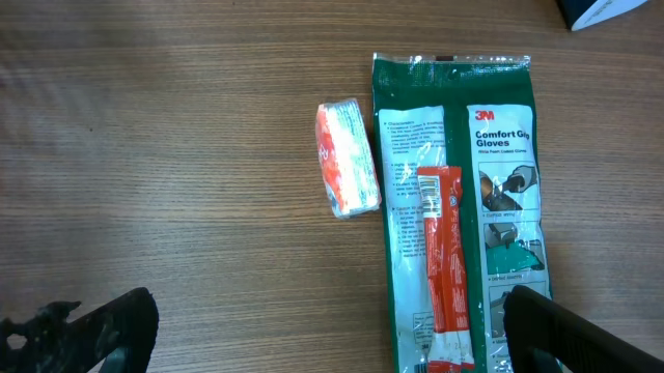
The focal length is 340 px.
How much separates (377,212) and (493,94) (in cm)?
13.5

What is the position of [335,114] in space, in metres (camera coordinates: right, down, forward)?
(0.001, -0.046, 0.214)

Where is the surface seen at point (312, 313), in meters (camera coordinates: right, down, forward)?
(-0.015, 0.094, 0.251)

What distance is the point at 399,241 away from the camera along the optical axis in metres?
0.250

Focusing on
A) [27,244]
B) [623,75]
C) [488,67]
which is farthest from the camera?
[623,75]

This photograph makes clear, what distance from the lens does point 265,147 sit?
25.9 centimetres

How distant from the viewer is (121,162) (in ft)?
0.807

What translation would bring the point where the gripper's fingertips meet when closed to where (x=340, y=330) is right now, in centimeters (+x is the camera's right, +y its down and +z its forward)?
(0.7, 7.3, 15.7)

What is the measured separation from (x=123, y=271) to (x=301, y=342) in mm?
138

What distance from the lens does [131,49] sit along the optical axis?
25.4 centimetres

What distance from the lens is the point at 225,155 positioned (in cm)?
25.5

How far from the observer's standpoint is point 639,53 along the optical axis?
305 millimetres

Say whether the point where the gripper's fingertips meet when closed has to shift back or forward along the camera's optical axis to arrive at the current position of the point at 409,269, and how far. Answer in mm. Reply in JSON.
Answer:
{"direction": "forward", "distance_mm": 152}

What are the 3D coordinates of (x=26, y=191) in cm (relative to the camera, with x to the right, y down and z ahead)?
(-21.8, 0.3, 23.7)

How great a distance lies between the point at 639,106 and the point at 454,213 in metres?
0.214

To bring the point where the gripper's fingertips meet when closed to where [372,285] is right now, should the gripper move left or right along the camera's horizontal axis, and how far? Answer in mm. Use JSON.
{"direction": "right", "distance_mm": 31}

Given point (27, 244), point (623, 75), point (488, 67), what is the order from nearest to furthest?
point (27, 244) → point (488, 67) → point (623, 75)

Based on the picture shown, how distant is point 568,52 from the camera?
29.6 centimetres

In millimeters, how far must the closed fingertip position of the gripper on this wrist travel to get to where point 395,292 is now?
165

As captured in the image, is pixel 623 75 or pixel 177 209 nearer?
pixel 177 209

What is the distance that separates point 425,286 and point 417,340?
39 mm

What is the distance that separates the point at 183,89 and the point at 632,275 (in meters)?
0.400

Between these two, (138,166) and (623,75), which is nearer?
(138,166)

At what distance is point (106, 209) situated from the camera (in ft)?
0.793

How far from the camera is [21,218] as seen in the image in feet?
0.771

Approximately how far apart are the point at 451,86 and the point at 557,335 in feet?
0.787
